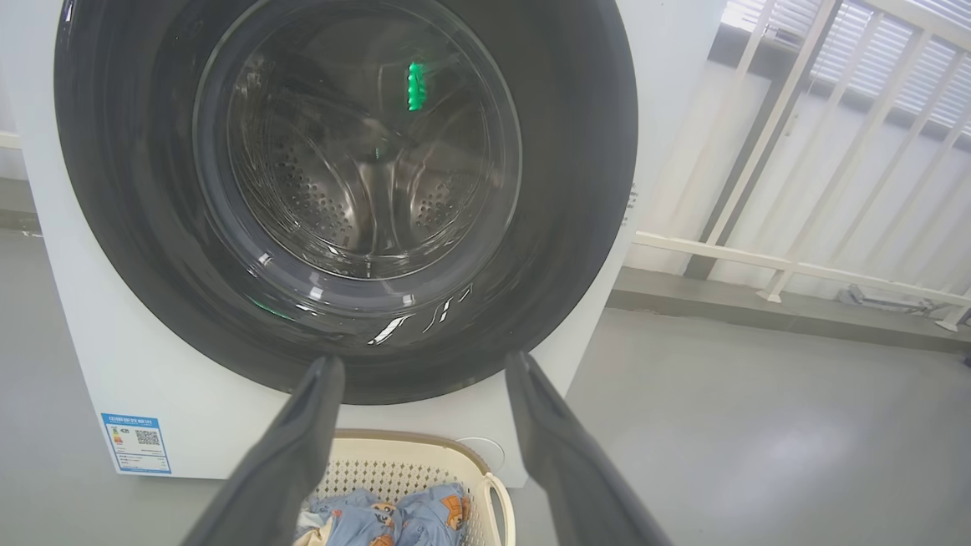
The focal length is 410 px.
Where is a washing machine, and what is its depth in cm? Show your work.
Location: (333, 172)
Endpoints: (46, 242), (629, 242)
Size in pixels = 629 − 46 = 583 px
Real size ≈ 60.9 cm
Depth = focal length × real size ÷ size in pixels = 410 × 60.9 ÷ 583 = 42.8 cm
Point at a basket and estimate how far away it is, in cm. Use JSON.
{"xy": [393, 464], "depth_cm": 57.9}
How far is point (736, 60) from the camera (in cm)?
123.7
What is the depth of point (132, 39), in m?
0.299
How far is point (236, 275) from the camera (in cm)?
41.8
